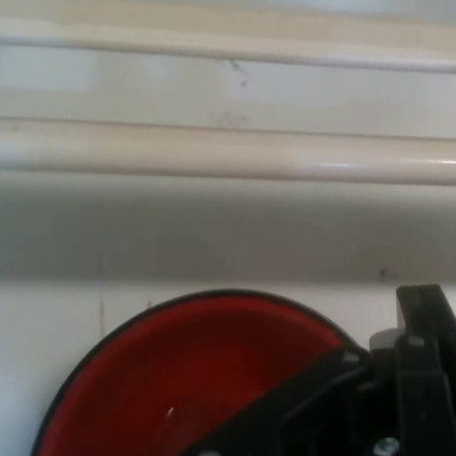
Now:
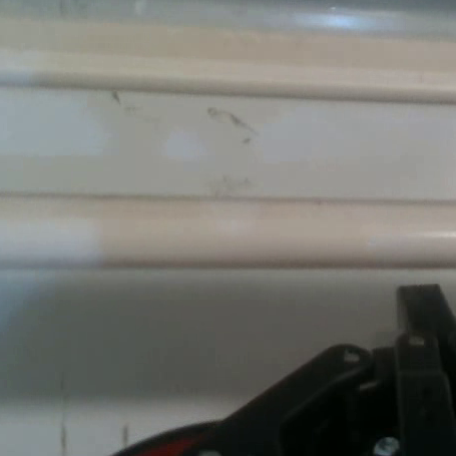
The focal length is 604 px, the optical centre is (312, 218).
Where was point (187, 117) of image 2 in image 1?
[196, 62]
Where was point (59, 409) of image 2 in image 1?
[98, 288]
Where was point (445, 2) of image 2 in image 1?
out of view
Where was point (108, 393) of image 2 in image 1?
[135, 277]
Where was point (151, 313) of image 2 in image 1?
[167, 219]
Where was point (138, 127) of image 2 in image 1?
[155, 69]
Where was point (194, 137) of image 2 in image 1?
[202, 79]
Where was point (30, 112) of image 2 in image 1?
[66, 53]
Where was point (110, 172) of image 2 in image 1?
[133, 106]
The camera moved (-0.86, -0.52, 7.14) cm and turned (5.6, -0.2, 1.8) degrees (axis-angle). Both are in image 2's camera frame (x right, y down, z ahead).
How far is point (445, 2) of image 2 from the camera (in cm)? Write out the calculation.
In image 1: out of view, so can't triangulate
Depth: about 36.9 cm
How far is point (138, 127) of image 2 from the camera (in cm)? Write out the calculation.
In image 1: (155, 69)
Lens distortion: small
Corrected for the turn = (155, 69) rotated by (-5.6, 0.2, -1.8) degrees = (157, 135)
Parallax in x = 157 - 138 = 19 px
Pixels from centre = 157 - 312 = -155 px
Depth = (focal length * move right - pixels from centre * move ahead) / parallax = (604 * (-0.86) - (-155) * 7.14) / 19 = (-519.44 - (-1106.7)) / 19 = 587.26 / 19 = 30.9 cm
